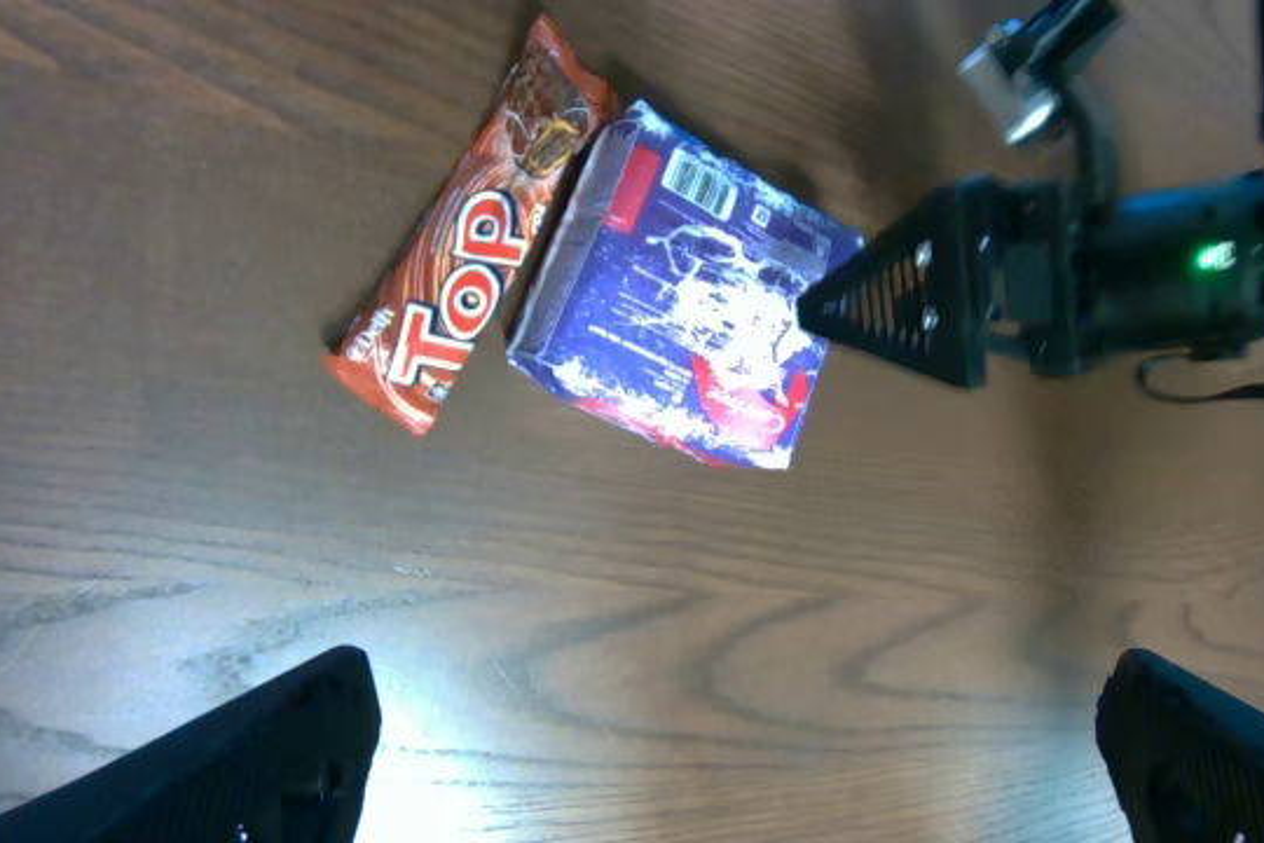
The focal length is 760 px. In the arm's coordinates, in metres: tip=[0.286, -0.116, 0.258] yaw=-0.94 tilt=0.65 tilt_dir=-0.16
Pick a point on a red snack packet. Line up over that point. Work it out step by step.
Red snack packet: pixel (399, 354)
Going straight down, the gripper lands at: (439, 488)
Gap right in the image ~ -0.018 m
Gap up in the image ~ 0.057 m
Image right, in the arm's axes = (cos(yaw), sin(yaw)) = (cos(-0.94), sin(-0.94)) = (0.590, -0.808)
Image up, in the arm's axes = (-sin(yaw), cos(yaw)) = (0.808, 0.590)
Move = gap right * image right + gap up * image up = -0.018 * (0.590, -0.808) + 0.057 * (0.808, 0.590) = (0.035, 0.048) m
New position = tip + move = (0.286, -0.116) + (0.035, 0.048) = (0.321, -0.068) m
Distance to move = sqrt(0.035**2 + 0.048**2) = 0.059 m
Lined up already (within 0.02 m)? 0.059 >= 0.02, so no
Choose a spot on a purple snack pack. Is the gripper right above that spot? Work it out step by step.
Purple snack pack: pixel (661, 338)
Going straight down, the gripper lands at: (439, 488)
Gap right in the image ~ 0.079 m
Gap up in the image ~ 0.065 m
Image right, in the arm's axes = (cos(yaw), sin(yaw)) = (cos(-0.94), sin(-0.94)) = (0.590, -0.808)
Image up, in the arm's axes = (-sin(yaw), cos(yaw)) = (0.808, 0.590)
Move = gap right * image right + gap up * image up = 0.079 * (0.590, -0.808) + 0.065 * (0.808, 0.590) = (0.099, -0.025) m
New position = tip + move = (0.286, -0.116) + (0.099, -0.025) = (0.385, -0.141) m
Distance to move = sqrt(0.099**2 + (-0.025)**2) = 0.102 m
Lined up (within 0.02 m)? 0.102 >= 0.02, so no
